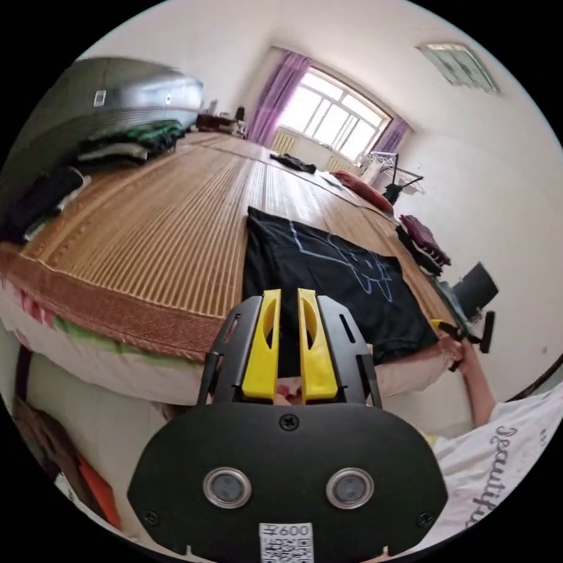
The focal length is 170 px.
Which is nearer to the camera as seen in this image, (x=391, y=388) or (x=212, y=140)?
(x=391, y=388)

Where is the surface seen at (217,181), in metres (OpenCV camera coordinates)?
(-0.291, -0.450, 0.689)

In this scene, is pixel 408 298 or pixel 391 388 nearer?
pixel 391 388

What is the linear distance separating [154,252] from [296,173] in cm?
146.4

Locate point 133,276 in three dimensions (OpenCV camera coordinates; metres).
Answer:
(-0.290, -0.013, 0.269)

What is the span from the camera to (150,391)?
8.40 inches

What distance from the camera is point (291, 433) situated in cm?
4.1

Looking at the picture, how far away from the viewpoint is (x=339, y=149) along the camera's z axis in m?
4.194

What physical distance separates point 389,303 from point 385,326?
14.7 centimetres

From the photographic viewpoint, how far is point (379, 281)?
66.4 cm

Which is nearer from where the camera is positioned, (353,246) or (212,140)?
(353,246)

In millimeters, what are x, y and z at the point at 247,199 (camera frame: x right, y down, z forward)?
(-142, -338, 670)

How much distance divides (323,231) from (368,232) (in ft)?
1.851

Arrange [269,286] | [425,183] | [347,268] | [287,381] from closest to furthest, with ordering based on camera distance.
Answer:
[287,381]
[269,286]
[347,268]
[425,183]

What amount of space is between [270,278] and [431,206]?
14.353 feet

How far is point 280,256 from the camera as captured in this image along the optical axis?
1.570 ft

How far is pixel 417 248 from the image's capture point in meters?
1.070

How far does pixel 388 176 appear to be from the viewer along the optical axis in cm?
348.3

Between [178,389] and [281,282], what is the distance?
0.993ft

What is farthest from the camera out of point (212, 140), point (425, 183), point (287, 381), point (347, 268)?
point (425, 183)

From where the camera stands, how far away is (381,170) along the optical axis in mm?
3375

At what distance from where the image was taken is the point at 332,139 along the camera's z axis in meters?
4.021

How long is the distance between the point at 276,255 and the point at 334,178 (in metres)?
2.132
